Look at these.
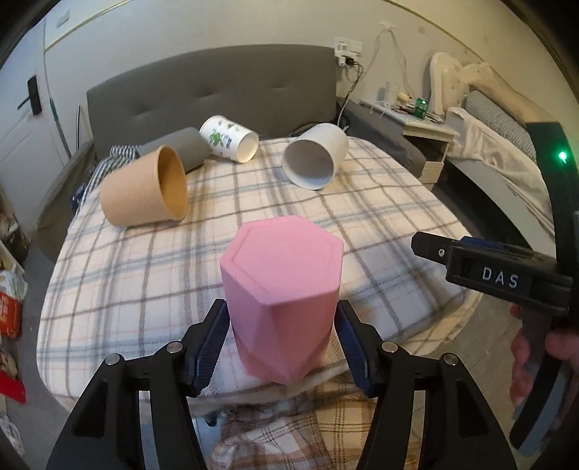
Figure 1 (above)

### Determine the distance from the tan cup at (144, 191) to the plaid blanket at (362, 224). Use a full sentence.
Going straight from the tan cup at (144, 191) to the plaid blanket at (362, 224) covers 23.6 cm.

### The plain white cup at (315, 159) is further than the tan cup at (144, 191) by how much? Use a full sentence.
Behind the tan cup at (144, 191), at a greater camera distance, sits the plain white cup at (315, 159), by 9.3 cm.

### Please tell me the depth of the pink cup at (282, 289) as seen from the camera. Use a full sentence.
In this image, the depth of the pink cup at (282, 289) is roughly 8.7 cm.

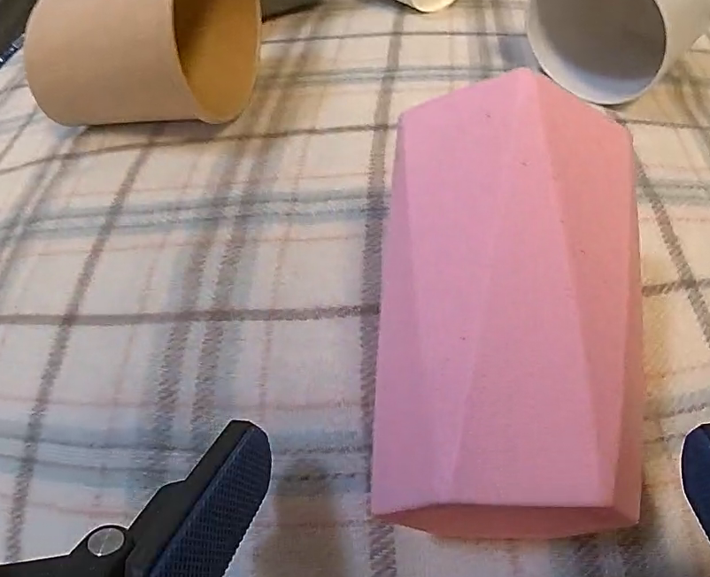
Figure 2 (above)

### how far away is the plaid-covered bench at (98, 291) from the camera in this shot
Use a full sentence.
The plaid-covered bench at (98, 291) is at a depth of 17.5 cm.

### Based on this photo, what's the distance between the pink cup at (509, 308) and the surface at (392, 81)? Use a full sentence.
Measured in 3D, the distance from the pink cup at (509, 308) to the surface at (392, 81) is 18.1 cm.

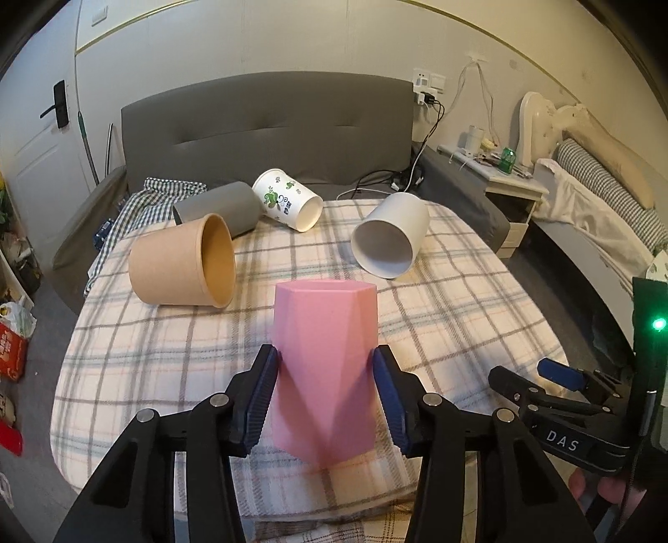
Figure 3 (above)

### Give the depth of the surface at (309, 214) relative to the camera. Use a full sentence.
The distance from the camera to the surface at (309, 214) is 33.1 cm.

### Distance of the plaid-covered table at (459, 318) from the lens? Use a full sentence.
The plaid-covered table at (459, 318) lies at roughly 24.3 cm from the camera.

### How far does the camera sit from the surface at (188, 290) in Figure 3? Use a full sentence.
The photo places the surface at (188, 290) in Figure 3 at a depth of 19.7 cm.

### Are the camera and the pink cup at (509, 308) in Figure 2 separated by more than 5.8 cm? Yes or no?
Yes

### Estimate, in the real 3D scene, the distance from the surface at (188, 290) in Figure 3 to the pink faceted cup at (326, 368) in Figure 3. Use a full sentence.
In the real scene, the surface at (188, 290) in Figure 3 and the pink faceted cup at (326, 368) in Figure 3 are separated by 14.9 cm, point to point.

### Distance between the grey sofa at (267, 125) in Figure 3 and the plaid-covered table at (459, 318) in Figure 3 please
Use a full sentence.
The grey sofa at (267, 125) in Figure 3 and the plaid-covered table at (459, 318) in Figure 3 sit about 85.8 cm from each other.

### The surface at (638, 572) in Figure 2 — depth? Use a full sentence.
Measured from the camera, the surface at (638, 572) in Figure 2 is 10.3 cm away.

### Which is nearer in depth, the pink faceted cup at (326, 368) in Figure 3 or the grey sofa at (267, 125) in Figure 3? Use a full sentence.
Of the pink faceted cup at (326, 368) in Figure 3 and the grey sofa at (267, 125) in Figure 3, the one in front from the camera's view is the pink faceted cup.

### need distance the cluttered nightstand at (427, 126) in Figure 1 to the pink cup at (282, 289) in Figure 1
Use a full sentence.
From the cluttered nightstand at (427, 126) in Figure 1 to the pink cup at (282, 289) in Figure 1 it is 113.4 cm.

